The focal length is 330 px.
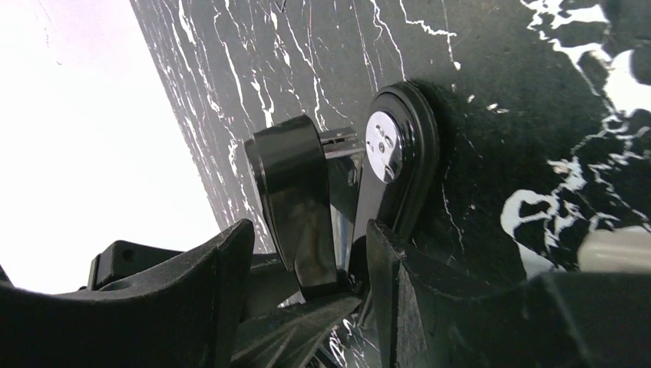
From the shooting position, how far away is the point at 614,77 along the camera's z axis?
77 mm

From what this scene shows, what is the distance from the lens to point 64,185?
52.9 centimetres

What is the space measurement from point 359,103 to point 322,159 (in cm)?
5.8

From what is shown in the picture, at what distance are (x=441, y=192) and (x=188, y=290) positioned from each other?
10.0cm

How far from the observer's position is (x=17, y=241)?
0.507 m

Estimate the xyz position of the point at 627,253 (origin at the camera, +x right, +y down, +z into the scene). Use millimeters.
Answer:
(81, 18, 88)

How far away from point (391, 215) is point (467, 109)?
0.049 meters

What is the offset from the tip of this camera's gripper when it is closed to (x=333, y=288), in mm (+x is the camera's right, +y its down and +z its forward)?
(12, 34, 21)

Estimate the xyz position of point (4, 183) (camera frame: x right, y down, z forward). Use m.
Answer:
(-0.479, -0.006, 0.491)

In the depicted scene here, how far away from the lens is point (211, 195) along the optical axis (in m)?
0.562

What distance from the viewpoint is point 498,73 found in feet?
0.322

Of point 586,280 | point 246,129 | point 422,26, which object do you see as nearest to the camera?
point 586,280

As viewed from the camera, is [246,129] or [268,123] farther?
[246,129]

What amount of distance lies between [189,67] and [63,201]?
346 mm

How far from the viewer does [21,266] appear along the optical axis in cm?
51.3

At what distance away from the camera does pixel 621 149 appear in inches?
3.18

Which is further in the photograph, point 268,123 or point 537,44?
point 268,123

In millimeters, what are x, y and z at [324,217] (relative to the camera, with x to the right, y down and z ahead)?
(-1, 11, 125)

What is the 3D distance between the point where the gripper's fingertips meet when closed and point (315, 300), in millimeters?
46

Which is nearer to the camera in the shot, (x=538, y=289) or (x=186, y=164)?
(x=538, y=289)

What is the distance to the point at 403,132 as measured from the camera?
0.118 meters

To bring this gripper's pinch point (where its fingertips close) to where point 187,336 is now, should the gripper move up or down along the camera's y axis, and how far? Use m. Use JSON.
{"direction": "down", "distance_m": 0.017}

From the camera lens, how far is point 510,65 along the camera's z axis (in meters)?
0.095

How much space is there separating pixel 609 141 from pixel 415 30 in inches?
2.66

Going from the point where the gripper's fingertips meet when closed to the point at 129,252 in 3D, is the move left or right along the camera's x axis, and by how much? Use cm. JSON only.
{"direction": "left", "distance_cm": 8.9}

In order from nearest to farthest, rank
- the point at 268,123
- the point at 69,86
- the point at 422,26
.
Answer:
the point at 422,26 → the point at 268,123 → the point at 69,86
